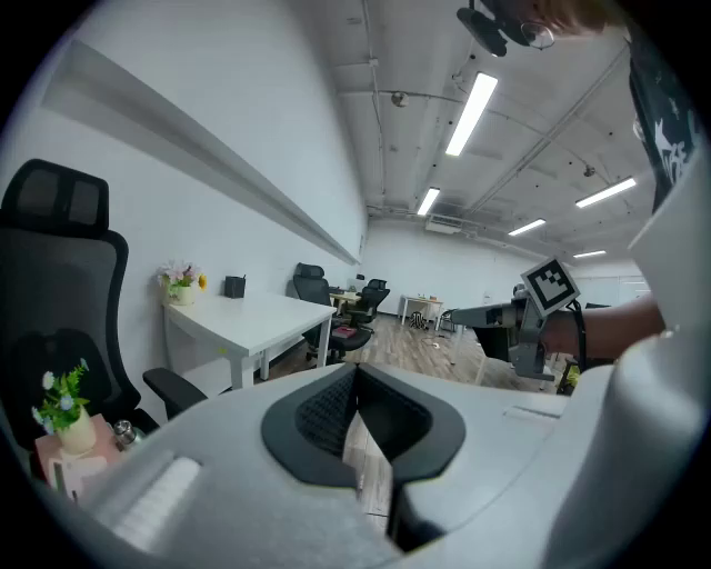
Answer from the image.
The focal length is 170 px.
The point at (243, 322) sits 53.7cm from the camera.
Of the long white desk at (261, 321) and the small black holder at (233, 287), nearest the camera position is the long white desk.
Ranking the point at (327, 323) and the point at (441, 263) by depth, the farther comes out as the point at (441, 263).
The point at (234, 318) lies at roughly 55.6cm from the camera.
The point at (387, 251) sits 499.1cm from the camera.
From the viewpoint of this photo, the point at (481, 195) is 309.8cm away.
